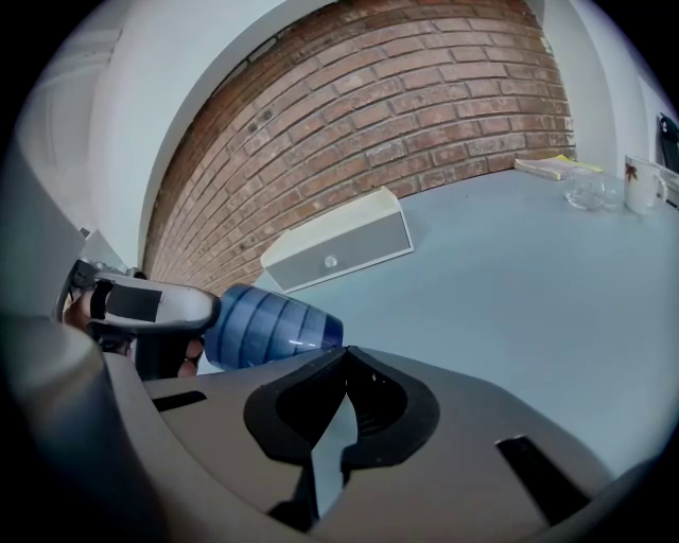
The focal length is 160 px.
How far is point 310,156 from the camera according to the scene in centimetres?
43.7

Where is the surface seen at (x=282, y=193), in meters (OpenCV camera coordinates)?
(-0.230, -0.280, 0.524)

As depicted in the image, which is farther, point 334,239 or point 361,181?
point 361,181

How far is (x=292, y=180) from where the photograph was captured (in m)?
0.492

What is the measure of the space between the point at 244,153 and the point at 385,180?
512 mm

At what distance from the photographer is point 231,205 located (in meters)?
0.580

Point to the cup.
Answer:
(274,327)

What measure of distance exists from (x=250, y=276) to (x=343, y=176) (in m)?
0.719

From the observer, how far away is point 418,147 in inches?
14.62

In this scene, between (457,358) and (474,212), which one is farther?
(474,212)

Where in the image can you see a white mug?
[642, 182]

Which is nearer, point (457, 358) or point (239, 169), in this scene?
point (457, 358)

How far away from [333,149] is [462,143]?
0.384 m

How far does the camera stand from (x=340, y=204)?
0.519 meters

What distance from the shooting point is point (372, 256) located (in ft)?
0.770

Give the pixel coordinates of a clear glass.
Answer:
(588, 192)

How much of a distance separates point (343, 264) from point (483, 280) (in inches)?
7.28

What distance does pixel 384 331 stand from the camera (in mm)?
151

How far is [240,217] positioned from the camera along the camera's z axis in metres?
0.612

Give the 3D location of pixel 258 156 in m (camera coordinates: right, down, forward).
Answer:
(-0.309, -0.402, 0.451)
